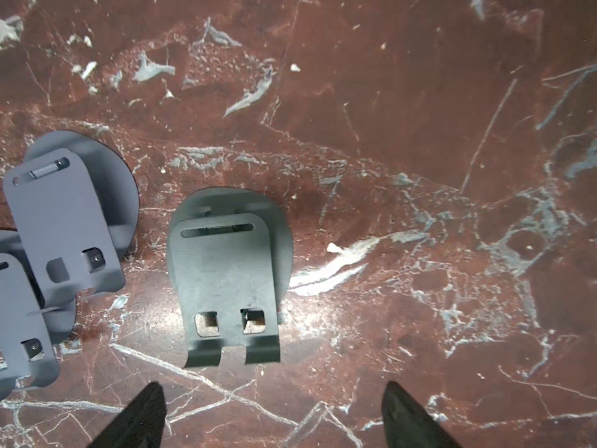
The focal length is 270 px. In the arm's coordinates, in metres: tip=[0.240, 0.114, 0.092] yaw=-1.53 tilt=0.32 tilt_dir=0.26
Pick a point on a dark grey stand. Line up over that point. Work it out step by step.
Dark grey stand: at (229, 287)
Going straight down, the gripper lands at: (281, 305)
Offset right in the picture: about -0.030 m
Offset up in the picture: about 0.013 m
Picture right, in the arm's axes = (cos(yaw), sin(yaw)) = (cos(-1.53), sin(-1.53)) = (0.041, -0.999)
Picture up, in the arm's axes = (-sin(yaw), cos(yaw)) = (0.999, 0.041)
Move = offset right * picture right + offset up * picture up = -0.030 * (0.041, -0.999) + 0.013 * (0.999, 0.041) = (0.012, 0.031) m
New position = tip + move = (0.240, 0.114) + (0.012, 0.031) = (0.252, 0.145) m
Distance to move = sqrt(0.012^2 + 0.031^2) = 0.033 m
Lined up to begin with (within 0.02 m)? 0.033 >= 0.02, so no
